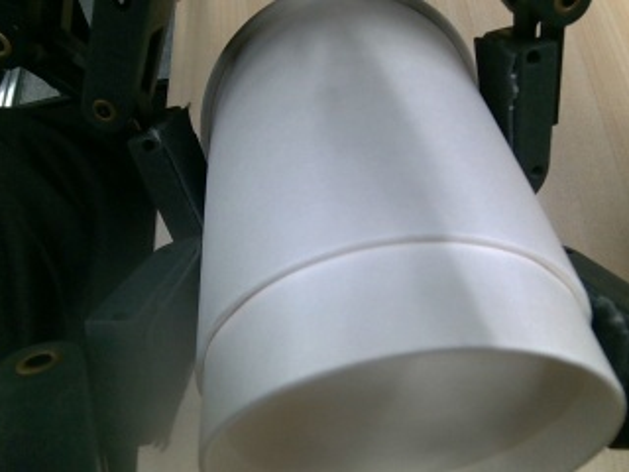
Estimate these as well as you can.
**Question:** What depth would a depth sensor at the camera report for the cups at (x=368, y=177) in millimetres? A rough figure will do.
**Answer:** 58

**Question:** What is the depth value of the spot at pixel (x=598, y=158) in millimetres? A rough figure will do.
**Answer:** 169

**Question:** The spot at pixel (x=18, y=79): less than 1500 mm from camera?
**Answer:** yep

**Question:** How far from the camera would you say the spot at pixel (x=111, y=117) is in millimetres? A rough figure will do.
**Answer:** 91

